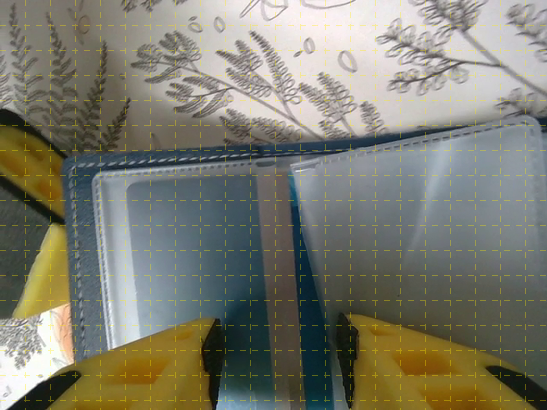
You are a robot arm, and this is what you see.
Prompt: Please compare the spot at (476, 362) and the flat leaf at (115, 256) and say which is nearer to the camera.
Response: spot at (476, 362)

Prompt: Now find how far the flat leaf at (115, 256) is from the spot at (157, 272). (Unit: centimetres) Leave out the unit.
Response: 1.4

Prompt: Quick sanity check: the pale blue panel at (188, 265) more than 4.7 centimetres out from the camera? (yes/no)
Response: yes

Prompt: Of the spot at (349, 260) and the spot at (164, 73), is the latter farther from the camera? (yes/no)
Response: yes

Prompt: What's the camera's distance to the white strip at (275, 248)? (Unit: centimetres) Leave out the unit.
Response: 9.4

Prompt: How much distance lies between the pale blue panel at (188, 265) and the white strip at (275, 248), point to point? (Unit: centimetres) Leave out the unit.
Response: 2.6

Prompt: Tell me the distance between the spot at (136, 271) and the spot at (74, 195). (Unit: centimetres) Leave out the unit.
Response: 2.9

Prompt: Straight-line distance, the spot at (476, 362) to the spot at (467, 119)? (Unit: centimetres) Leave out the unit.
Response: 5.6

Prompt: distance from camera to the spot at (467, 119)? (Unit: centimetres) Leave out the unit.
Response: 8.2

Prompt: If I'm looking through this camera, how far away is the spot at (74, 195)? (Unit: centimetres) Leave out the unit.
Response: 9.7

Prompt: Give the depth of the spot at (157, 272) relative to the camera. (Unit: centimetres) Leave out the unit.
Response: 9.8

